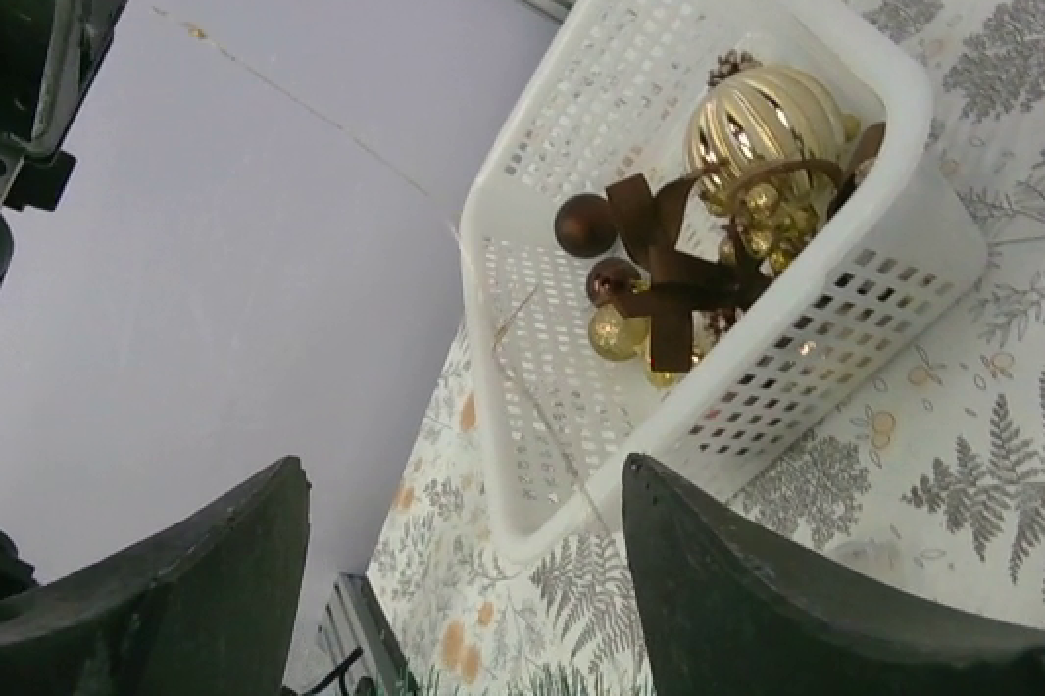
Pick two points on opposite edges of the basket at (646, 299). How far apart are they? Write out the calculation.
True size ≈ 26.2 cm
Edge pixels: (489, 499), (865, 21)
Size in the image = √((865 - 489)² + (499 - 21)²) = 608 px
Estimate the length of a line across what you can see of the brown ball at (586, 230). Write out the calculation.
True size ≈ 4.5 cm
Edge pixels: (586, 195), (586, 257)
Size in the image = 257 - 195 = 62 px
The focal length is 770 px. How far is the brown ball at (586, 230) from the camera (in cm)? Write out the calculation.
Depth = focal length · true size / size in the image = 770 · 4.5 / 62 = 55.9 cm
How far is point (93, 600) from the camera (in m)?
0.078
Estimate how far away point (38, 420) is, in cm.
80.7
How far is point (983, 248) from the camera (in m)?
0.295
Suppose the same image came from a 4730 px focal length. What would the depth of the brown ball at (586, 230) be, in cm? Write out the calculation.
Depth = focal length · true size / size in the image = 4730 · 4.5 / 62 = 343.3 cm
